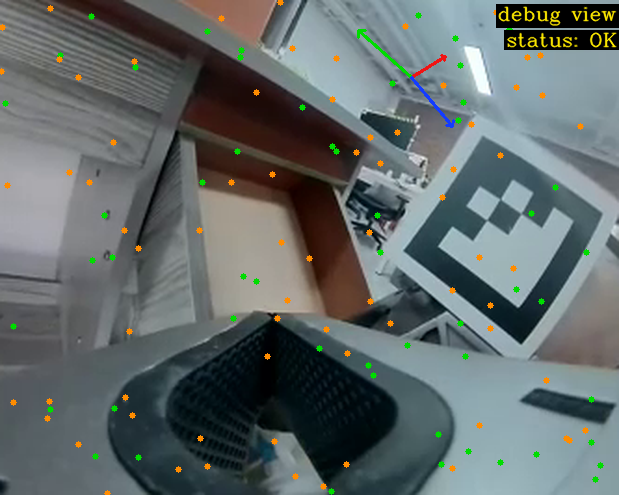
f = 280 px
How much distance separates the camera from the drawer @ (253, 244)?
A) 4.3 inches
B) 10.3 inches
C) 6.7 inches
B)
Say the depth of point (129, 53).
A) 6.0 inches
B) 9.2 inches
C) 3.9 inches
C)
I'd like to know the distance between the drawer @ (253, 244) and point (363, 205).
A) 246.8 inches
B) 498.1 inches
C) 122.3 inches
C)
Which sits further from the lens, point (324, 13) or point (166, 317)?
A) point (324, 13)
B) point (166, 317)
A)
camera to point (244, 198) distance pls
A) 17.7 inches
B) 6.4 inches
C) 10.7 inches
C)
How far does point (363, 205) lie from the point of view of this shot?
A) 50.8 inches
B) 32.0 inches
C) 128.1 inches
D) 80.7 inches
C)
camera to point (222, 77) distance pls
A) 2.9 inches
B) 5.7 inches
B)
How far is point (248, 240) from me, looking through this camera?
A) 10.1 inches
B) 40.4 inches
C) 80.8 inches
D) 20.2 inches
A)
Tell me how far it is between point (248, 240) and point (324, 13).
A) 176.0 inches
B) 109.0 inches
A)
